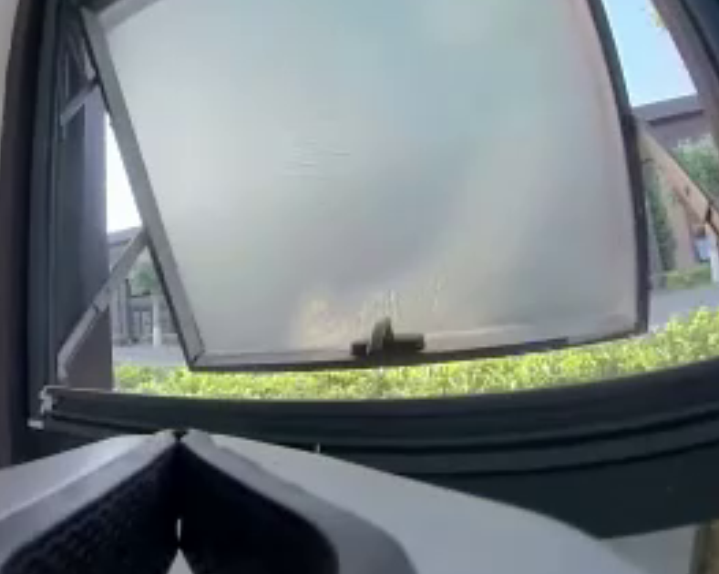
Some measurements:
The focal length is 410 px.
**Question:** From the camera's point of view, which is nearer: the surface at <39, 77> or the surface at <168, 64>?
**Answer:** the surface at <39, 77>

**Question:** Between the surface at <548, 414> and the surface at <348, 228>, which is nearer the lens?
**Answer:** the surface at <548, 414>

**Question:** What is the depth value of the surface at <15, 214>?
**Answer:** about 17.9 inches

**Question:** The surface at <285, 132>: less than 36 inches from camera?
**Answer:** yes

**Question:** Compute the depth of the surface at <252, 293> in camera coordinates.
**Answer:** about 29.8 inches

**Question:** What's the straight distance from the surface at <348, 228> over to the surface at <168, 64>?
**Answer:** about 17.3 inches

